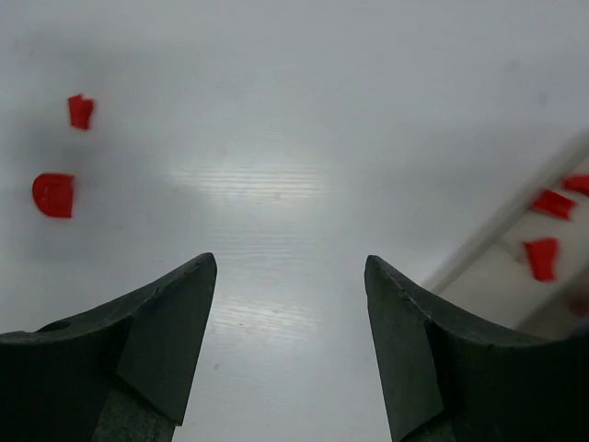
Okay, how far behind the spot at column 245, row 123 does the spot at column 18, row 238 sit (cm)? Number only. 5.4
From the camera's point of view, is the half-disc at column 53, row 194 or the spot at column 435, row 134 farther away? half-disc at column 53, row 194
which of the spot at column 448, row 212 and the spot at column 169, row 20 does the camera see from farther away spot at column 169, row 20
What is the depth value of the spot at column 40, row 57 (cm)? Number only. 41.5
how far away is the spot at column 105, row 20 from the camera in this shot
Report lengths in cm. Number only. 39.7
